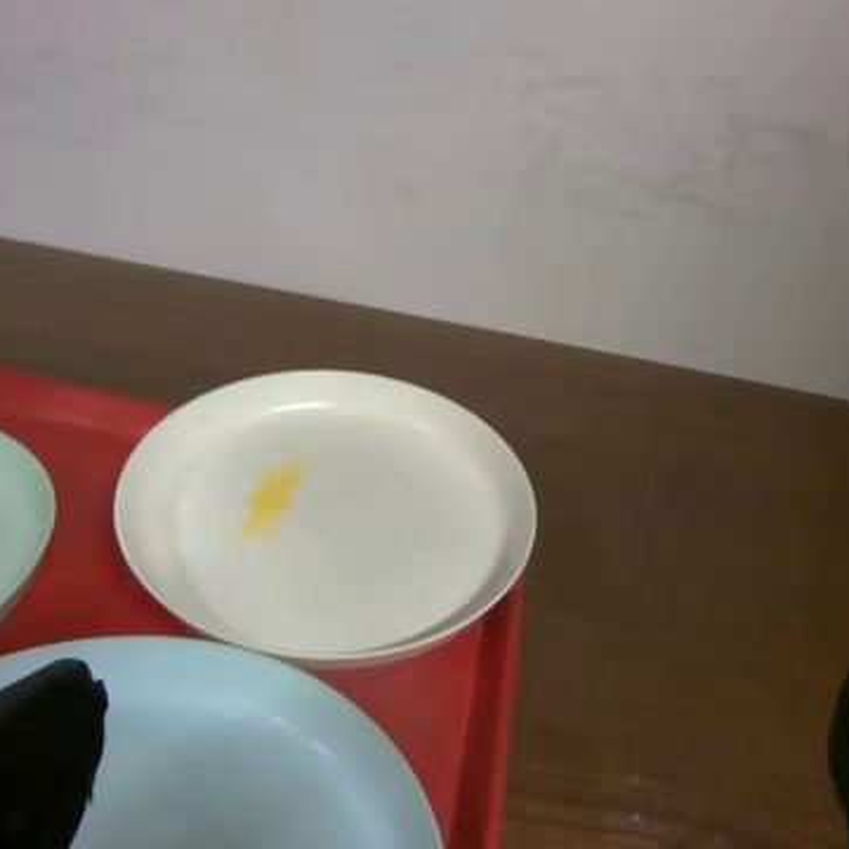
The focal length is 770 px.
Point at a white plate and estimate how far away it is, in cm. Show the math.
Location: (324, 515)
Edges: (132, 457), (520, 572)
Apparent span = √((520 − 132)² + (572 − 457)²) = 405 px
Physical span ≈ 18.4 cm
Depth = focal length × physical span / apparent span = 770 × 18.4 / 405 = 35.0 cm
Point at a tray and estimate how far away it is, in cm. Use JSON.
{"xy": [435, 696], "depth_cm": 29.5}
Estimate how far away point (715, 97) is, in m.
0.53
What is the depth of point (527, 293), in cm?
61.0
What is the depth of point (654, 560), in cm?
39.9
